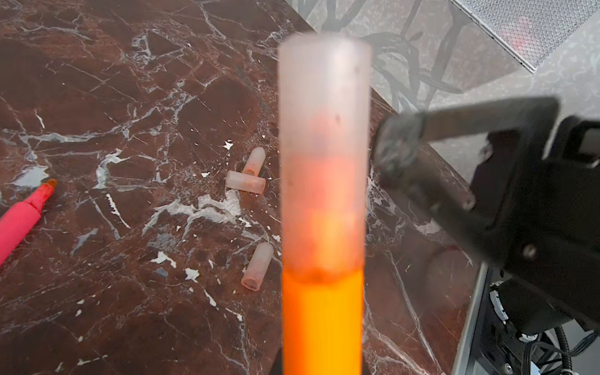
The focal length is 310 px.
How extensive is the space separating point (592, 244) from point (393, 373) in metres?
0.211

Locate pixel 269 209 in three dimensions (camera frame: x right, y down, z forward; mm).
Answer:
(-29, 21, 312)

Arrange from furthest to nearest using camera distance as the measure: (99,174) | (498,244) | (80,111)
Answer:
1. (80,111)
2. (99,174)
3. (498,244)

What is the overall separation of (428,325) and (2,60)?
0.447 metres

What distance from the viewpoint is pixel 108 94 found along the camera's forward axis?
307 mm

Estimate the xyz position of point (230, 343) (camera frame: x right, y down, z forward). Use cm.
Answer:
(-4.8, 10.2, 22.2)

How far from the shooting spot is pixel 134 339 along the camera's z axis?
200 millimetres

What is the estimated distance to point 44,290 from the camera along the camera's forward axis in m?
0.195

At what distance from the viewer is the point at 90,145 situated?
266 millimetres

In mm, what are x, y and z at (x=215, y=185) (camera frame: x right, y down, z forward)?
(-78, -2, 299)

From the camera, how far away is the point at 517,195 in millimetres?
117

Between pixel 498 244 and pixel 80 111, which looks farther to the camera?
pixel 80 111

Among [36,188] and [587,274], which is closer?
[587,274]

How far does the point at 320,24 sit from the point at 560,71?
499mm

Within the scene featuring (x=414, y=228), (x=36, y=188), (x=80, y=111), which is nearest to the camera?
(x=36, y=188)

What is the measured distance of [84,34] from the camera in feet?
1.112

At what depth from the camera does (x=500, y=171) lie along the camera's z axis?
0.118m

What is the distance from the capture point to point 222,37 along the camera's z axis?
1.542 feet

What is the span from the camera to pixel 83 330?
0.629ft

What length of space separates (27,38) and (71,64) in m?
0.039

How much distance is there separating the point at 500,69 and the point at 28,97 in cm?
68.0

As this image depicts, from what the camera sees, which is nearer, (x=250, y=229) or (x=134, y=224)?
(x=134, y=224)

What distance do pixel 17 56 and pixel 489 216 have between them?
14.75 inches
